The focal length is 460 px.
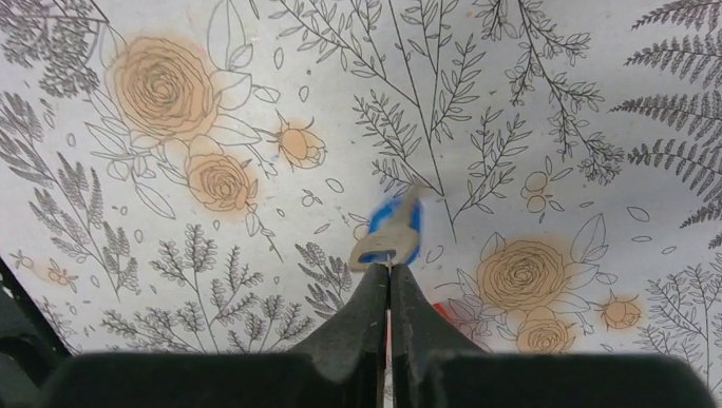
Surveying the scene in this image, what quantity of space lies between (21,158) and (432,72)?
0.566 feet

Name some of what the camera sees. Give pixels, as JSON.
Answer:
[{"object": "small metal key", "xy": [392, 236]}]

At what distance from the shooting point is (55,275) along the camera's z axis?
22.4 cm

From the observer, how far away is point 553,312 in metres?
0.217

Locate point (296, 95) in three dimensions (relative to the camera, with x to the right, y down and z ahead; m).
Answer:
(-0.025, -0.042, 0.180)

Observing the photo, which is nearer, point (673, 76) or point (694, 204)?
point (673, 76)

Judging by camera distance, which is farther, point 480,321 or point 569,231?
point 480,321

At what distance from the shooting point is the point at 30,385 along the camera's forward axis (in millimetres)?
245

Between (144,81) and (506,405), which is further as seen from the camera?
(144,81)

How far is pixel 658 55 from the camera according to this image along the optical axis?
6.44 inches

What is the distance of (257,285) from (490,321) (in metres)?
0.115

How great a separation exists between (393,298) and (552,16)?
0.120 metres

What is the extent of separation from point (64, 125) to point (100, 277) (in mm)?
74

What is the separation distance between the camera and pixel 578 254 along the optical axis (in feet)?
0.663

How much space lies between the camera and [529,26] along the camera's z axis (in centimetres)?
16.3

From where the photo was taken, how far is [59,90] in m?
0.185

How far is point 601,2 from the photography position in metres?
0.158

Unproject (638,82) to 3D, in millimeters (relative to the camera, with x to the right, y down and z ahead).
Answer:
(106, -47, 168)
